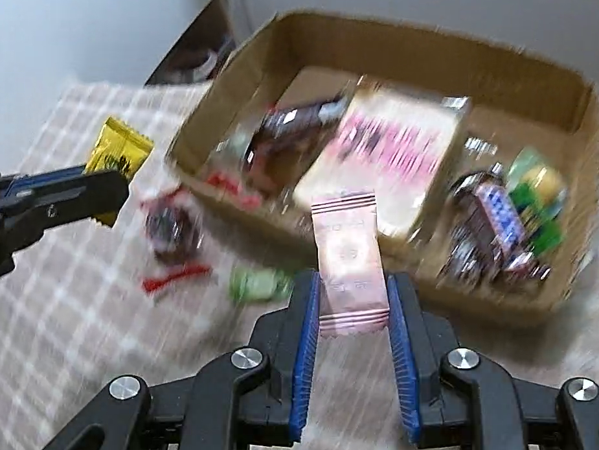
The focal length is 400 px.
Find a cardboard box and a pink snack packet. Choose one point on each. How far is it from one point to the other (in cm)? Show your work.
Cardboard box: at (528, 100), depth ≈ 27.3 cm
Pink snack packet: at (355, 305), depth ≈ 11.9 cm
Difference in the image plane ≈ 16.5 cm
Depth difference = 27.3 − 11.9 = 15.4 cm
Straight-line distance = √(difference in the image plane² + depth difference²) = √(16.5² + 15.4²) = 22.6 cm
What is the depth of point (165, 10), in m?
0.622
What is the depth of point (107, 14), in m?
0.498
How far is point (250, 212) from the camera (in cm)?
21.6
